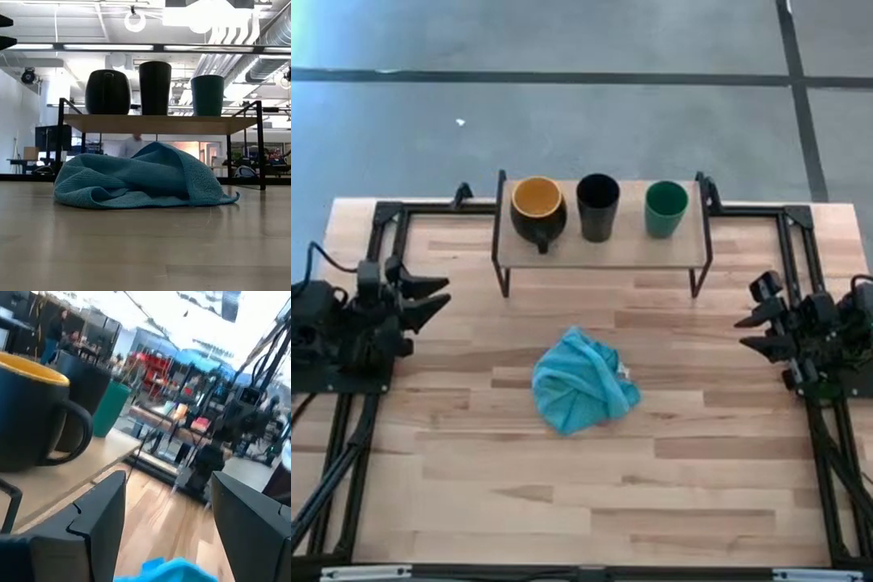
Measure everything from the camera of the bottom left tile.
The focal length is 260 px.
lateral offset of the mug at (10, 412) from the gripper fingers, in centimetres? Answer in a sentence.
The arm's lateral step to align the jaws with the mug at (10, 412) is 14.0 centimetres to the left.
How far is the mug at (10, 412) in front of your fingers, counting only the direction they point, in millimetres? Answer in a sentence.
The mug at (10, 412) lies ahead of the gripper tips, along the gripper axis, by 139 millimetres.
